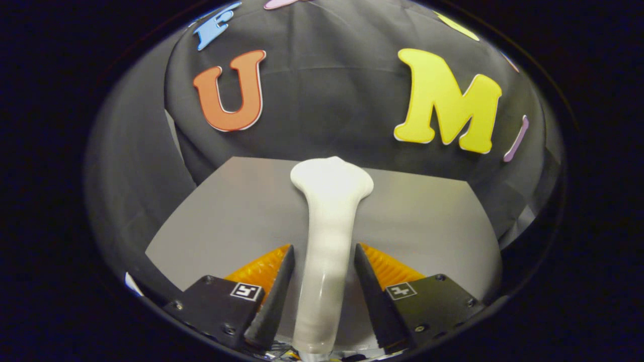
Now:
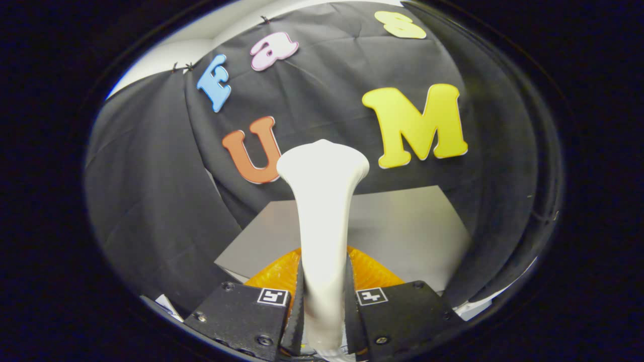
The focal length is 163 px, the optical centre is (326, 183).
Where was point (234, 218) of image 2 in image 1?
[189, 174]
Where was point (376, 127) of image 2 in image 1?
[405, 88]
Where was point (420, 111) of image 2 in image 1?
[462, 91]
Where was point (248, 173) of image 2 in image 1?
[214, 117]
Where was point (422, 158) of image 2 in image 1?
[446, 142]
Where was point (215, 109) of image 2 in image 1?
[199, 48]
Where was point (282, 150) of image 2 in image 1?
[264, 91]
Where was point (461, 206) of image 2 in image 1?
hidden
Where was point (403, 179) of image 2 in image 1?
[415, 161]
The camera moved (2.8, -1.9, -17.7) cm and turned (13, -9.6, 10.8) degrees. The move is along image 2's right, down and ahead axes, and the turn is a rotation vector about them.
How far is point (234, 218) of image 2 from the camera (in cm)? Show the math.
In image 1: (189, 174)
Lens distortion: too large to triangulate
Depth: about 76.8 cm
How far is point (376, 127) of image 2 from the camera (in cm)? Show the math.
In image 1: (405, 88)
Lens distortion: too large to triangulate
Depth: about 48.5 cm
